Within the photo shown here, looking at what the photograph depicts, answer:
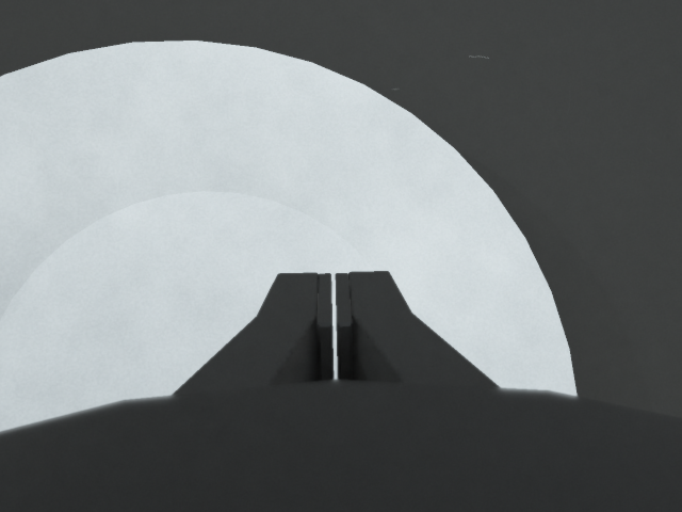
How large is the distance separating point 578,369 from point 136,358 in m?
0.145

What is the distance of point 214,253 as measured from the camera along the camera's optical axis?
6.70 inches

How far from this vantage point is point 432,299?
0.179 metres

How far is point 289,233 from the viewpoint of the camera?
17.8cm

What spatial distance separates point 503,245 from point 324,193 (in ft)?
0.201

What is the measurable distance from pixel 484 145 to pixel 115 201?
0.437ft

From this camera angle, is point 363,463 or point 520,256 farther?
point 520,256

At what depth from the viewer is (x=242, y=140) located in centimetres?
17.7

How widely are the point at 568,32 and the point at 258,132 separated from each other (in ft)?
0.494

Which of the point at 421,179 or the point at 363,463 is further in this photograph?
the point at 421,179

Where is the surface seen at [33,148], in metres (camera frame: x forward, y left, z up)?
(0.158, 0.088, 0.031)

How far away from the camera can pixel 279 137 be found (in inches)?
7.08

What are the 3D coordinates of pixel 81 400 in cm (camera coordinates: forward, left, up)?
(14.9, 7.0, -3.9)

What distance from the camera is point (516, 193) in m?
0.209

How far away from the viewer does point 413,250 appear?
0.596 feet

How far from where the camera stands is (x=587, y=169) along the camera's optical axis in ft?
0.724

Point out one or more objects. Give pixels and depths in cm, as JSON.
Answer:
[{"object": "plate", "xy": [171, 234], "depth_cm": 16.9}]
